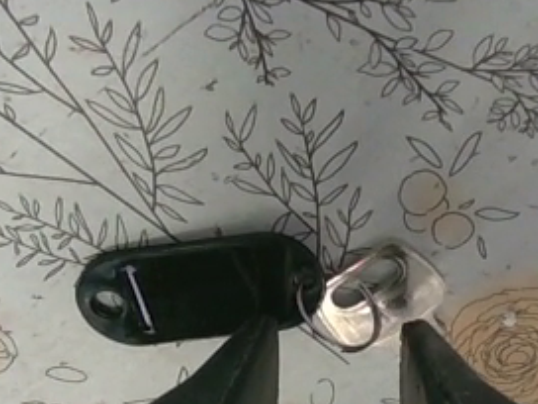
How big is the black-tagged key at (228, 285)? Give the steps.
Actual size ≈ 4.8 cm
Opposite edges: (77, 304), (320, 274)
Size in pixels = sqrt((320 - 77)^2 + (304 - 274)^2) = 245 px
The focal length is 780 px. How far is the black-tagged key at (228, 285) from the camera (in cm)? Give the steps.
Distance = focal length * actual size / size in pixels = 780 * 4.8 / 245 = 15.3 cm
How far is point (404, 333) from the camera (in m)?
0.136
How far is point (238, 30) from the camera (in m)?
0.125
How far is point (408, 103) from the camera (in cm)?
13.4
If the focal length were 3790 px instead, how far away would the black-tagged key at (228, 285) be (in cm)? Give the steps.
Distance = focal length * actual size / size in pixels = 3790 * 4.8 / 245 = 74.3 cm
